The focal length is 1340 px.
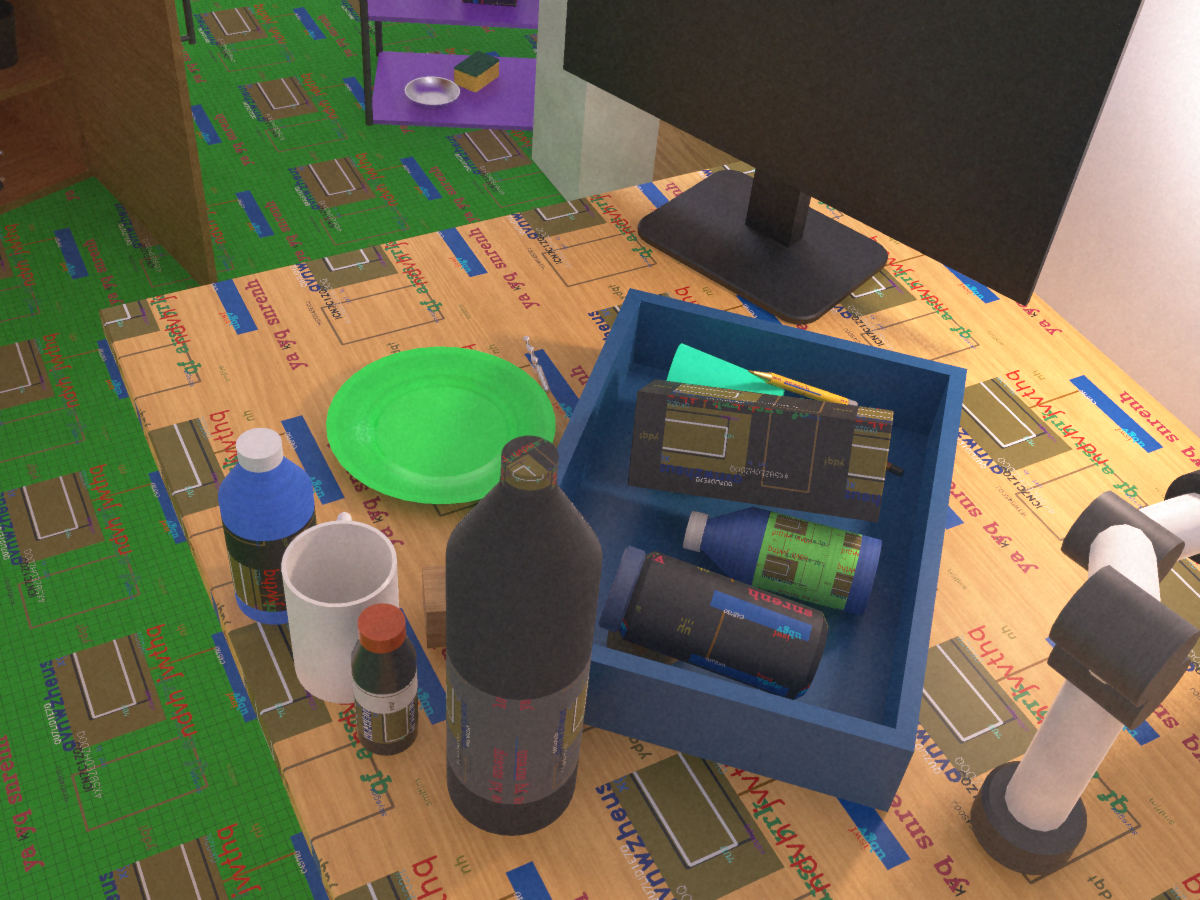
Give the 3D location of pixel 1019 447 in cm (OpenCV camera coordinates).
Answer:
(37.2, -0.2, 119.2)

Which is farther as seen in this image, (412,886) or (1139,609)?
(412,886)

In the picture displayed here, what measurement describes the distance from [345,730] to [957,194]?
0.695m

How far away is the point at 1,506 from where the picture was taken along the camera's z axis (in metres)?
1.874

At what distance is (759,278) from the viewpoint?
1.322 meters

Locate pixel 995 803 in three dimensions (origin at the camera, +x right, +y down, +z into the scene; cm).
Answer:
(26.2, 23.4, 89.1)

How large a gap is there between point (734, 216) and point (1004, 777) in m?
0.687

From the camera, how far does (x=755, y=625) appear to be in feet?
2.986

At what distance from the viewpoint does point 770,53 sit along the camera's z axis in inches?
48.93

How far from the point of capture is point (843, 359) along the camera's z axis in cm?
115.9

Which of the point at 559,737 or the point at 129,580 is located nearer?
the point at 559,737

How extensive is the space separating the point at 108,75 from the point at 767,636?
5.610 feet

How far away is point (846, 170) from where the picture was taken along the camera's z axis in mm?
1253

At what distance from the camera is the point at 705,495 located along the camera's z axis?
1.022 metres

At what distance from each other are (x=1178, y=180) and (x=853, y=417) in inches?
16.14

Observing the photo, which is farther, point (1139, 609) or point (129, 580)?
point (129, 580)

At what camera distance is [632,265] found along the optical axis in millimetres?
1338
